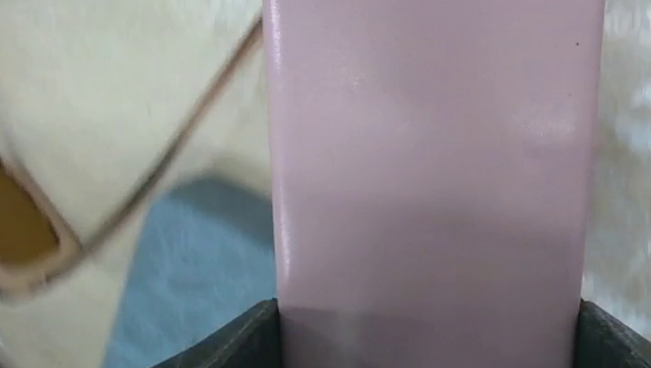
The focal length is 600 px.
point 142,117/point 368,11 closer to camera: Point 368,11
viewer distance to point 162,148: 10.2 inches
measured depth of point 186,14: 9.5 inches
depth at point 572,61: 4.1 inches
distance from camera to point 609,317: 4.7 inches
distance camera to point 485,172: 4.4 inches
